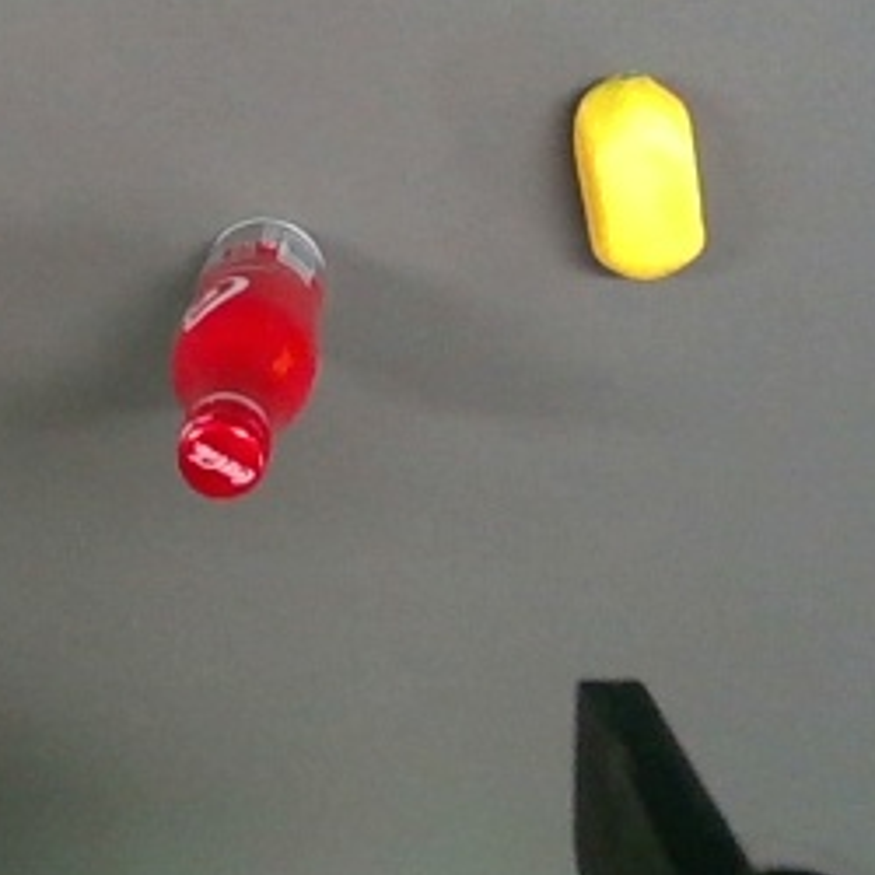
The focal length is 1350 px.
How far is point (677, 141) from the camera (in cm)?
51.1
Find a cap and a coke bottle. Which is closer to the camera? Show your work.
Cap: pixel (225, 432), depth ≈ 40.9 cm
Coke bottle: pixel (243, 362), depth ≈ 45.2 cm
Comparison: 40.9 < 45.2
Closer to the camera: cap
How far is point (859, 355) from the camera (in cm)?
57.4
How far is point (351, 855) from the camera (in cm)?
66.5
